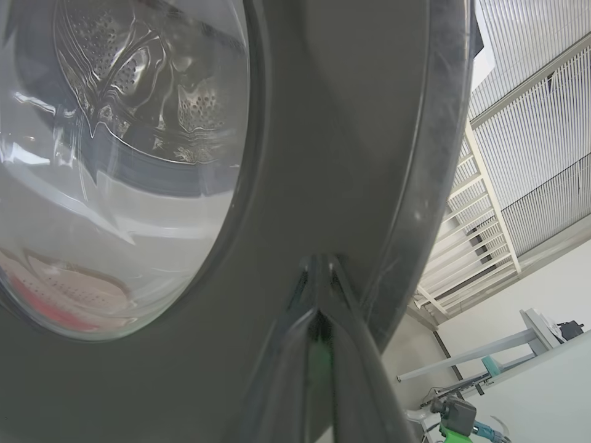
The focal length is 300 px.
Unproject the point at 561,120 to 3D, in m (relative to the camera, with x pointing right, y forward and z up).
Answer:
(1.544, 1.590, 0.591)

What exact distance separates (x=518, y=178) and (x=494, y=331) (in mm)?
1162

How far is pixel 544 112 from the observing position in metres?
1.550

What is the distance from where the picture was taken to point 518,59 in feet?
4.550

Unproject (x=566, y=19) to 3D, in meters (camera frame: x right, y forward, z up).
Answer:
(1.281, 1.284, 0.966)

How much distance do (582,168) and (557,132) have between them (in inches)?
16.72

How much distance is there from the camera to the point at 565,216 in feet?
6.687

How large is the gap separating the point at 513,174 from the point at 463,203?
1.174 ft

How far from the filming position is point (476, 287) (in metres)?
2.259

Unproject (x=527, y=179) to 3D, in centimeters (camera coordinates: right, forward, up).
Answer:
(150.8, 180.8, 27.8)

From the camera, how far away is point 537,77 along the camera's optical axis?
1439 mm

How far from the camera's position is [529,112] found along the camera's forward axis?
154.5cm

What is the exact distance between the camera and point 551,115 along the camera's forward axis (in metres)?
1.566

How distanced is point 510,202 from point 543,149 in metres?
0.382

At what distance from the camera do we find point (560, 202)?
1.952 meters

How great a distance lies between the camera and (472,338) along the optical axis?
2169 millimetres
